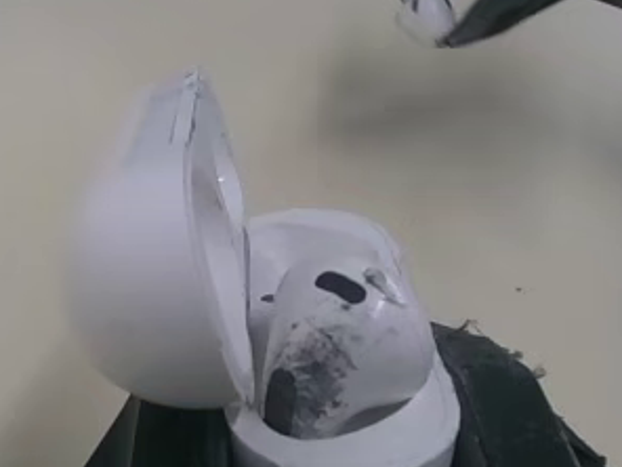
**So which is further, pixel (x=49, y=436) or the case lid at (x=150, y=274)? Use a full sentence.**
Of pixel (x=49, y=436) and the case lid at (x=150, y=274), the more distant from the viewpoint is pixel (x=49, y=436).

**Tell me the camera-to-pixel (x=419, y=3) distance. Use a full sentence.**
Looking through the camera, pixel (x=419, y=3) is about 9 in away.

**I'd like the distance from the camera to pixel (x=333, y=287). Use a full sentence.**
The distance between the lens and pixel (x=333, y=287) is 3 in.

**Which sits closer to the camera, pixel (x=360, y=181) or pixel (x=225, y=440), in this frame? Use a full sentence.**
In the depth comparison of pixel (x=360, y=181) and pixel (x=225, y=440), the closer one is pixel (x=225, y=440).

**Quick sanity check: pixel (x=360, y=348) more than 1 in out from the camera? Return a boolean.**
true

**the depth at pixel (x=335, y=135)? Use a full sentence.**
The camera sees pixel (x=335, y=135) at a depth of 11 in.

